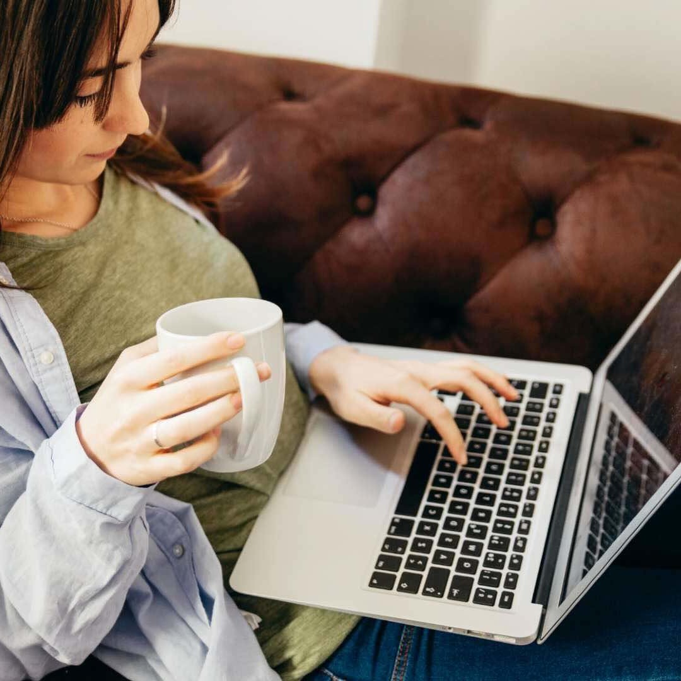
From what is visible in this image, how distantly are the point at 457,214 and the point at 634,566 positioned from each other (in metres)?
0.50

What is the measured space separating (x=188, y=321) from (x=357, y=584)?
0.33 metres

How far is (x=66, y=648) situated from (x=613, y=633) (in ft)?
1.62

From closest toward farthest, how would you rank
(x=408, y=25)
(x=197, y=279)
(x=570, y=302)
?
(x=197, y=279) → (x=570, y=302) → (x=408, y=25)

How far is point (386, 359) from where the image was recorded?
938 mm

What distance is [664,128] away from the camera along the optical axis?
1099mm

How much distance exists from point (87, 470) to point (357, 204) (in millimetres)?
663

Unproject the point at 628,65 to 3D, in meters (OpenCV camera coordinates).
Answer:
(0.47, -0.45, 1.30)

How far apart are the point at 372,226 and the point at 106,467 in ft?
2.09

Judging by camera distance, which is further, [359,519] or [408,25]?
[408,25]

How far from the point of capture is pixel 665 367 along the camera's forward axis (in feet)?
2.83

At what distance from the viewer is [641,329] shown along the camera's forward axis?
0.99 m

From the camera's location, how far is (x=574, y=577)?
757mm

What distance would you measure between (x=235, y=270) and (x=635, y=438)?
0.48 m

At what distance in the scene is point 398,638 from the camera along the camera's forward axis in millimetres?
773

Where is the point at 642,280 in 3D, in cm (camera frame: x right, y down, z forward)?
(39, -8, 104)

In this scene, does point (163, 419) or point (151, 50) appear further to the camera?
point (151, 50)

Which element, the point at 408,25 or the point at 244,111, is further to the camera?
the point at 408,25

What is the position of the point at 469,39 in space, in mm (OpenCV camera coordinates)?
(220, -514, 1364)

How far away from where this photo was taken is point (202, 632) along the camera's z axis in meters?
0.73

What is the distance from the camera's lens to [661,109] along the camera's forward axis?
4.34 feet

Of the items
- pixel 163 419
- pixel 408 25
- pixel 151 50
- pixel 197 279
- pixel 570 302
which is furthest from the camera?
pixel 408 25

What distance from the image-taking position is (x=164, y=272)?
85cm
